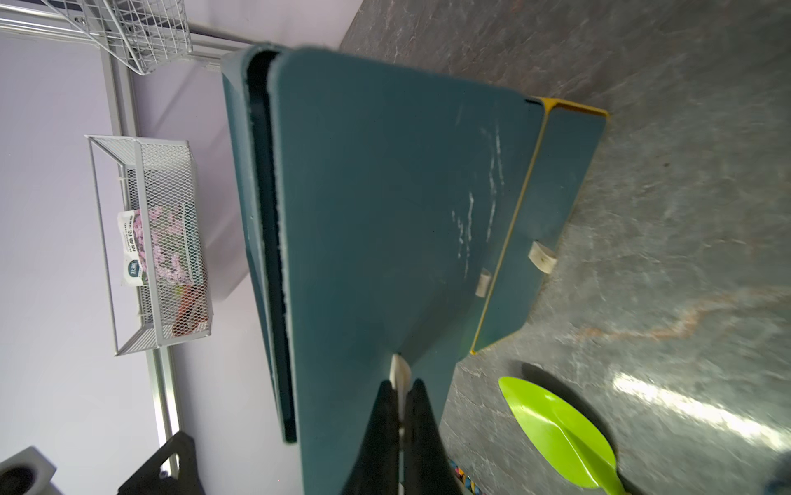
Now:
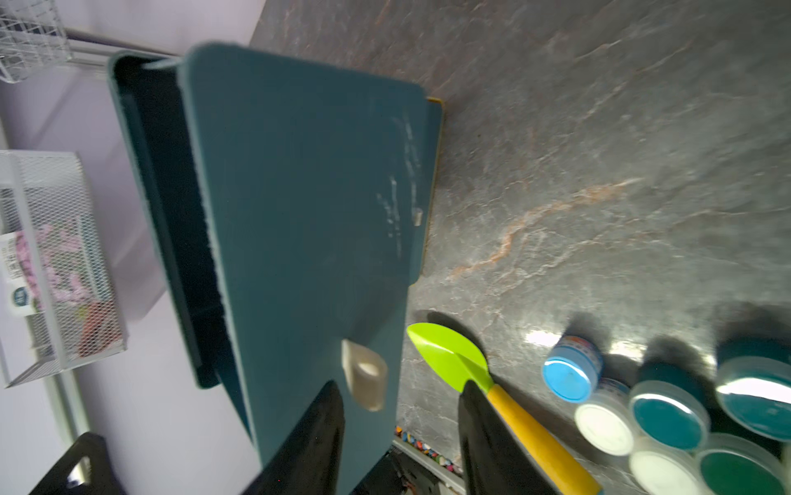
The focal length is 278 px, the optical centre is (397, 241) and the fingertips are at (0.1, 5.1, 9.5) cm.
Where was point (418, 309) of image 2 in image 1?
[514, 359]
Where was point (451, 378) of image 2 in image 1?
[552, 456]
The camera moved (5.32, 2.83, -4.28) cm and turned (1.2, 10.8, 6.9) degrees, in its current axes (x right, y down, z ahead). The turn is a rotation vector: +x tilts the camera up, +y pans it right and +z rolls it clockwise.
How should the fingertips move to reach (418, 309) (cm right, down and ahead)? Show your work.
Same point in image 1: (514, 359)
Lens distortion: small
Without the rotation = (514, 359) rotated by (-1.2, -10.8, -6.9) degrees = (470, 347)
Disparity in x = 470 - 418 = 52 px
Pixels from centre = 470 - 397 = 73 px
Depth = (focal length * move right - pixels from centre * move ahead) / disparity = (278 * 5.32 - 73 * (-4.28)) / 52 = (1478.96 - (-312.44)) / 52 = 1791.4 / 52 = 34.5 cm
Right of the camera: about 2.6 cm
Down from the camera: about 8.0 cm
Offset = (right, down, depth) - fingertips = (2.6, 8.0, 34.5) - (0.1, 5.1, 9.5) = (2.5, 2.9, 25.0) cm
Would closing now pinch that exact spot? no
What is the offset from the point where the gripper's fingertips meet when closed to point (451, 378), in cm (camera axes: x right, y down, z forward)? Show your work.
Same point in image 1: (552, 456)
Lens distortion: small
Without the rotation = (552, 456) rotated by (-1.2, -10.8, -6.9) degrees = (513, 430)
Disparity in x = 513 - 451 = 62 px
Pixels from centre = 513 - 397 = 116 px
Depth = (focal length * move right - pixels from centre * move ahead) / disparity = (278 * 5.32 - 116 * (-4.28)) / 62 = (1478.96 - (-496.48)) / 62 = 1975.44 / 62 = 31.9 cm
Right of the camera: about 6.2 cm
Down from the camera: about 14.8 cm
Offset = (right, down, depth) - fingertips = (6.2, 14.8, 31.9) - (0.1, 5.1, 9.5) = (6.1, 9.7, 22.4) cm
Would closing now pinch that exact spot? no
